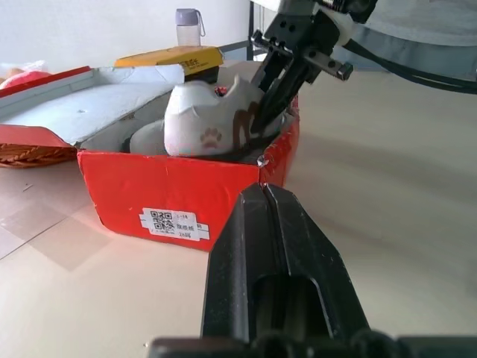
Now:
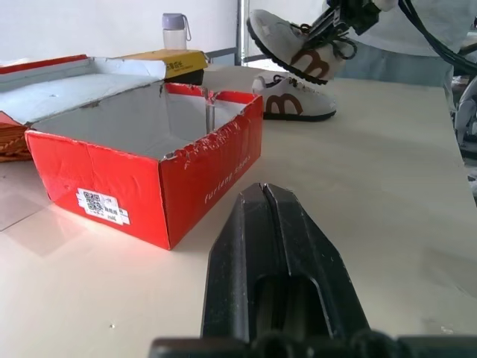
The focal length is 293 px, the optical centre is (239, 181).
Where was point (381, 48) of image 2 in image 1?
[401, 35]
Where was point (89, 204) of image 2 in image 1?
[155, 224]
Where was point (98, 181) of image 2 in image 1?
[172, 197]
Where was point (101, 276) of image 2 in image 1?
[189, 306]
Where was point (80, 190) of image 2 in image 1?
[145, 210]
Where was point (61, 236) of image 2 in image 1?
[128, 261]
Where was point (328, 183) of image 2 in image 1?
[394, 183]
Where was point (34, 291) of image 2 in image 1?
[119, 329]
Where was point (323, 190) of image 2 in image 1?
[393, 191]
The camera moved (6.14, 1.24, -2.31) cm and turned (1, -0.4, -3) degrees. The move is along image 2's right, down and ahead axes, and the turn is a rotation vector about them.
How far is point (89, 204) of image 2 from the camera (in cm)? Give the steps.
In image 1: (155, 224)
Lens distortion: small
Corrected for the turn = (155, 224) rotated by (-1, 0.4, 3) degrees = (155, 225)
Shift in x = 155 - 89 = 66 px
Pixels from centre = 155 - 239 = -84 px
Depth = (focal length * move right - pixels from centre * move ahead) / shift = (293 * 6.14 - (-84) * (-2.31)) / 66 = (1799.02 - 194.04) / 66 = 1604.98 / 66 = 24.3 cm
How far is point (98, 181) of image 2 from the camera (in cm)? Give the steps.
In image 1: (172, 197)
Lens distortion: small
Corrected for the turn = (172, 197) rotated by (-1, 0.4, 3) degrees = (173, 199)
Shift in x = 173 - 98 = 75 px
Pixels from centre = 173 - 239 = -66 px
Depth = (focal length * move right - pixels from centre * move ahead) / shift = (293 * 6.14 - (-66) * (-2.31)) / 75 = (1799.02 - 152.46) / 75 = 1646.56 / 75 = 22.0 cm
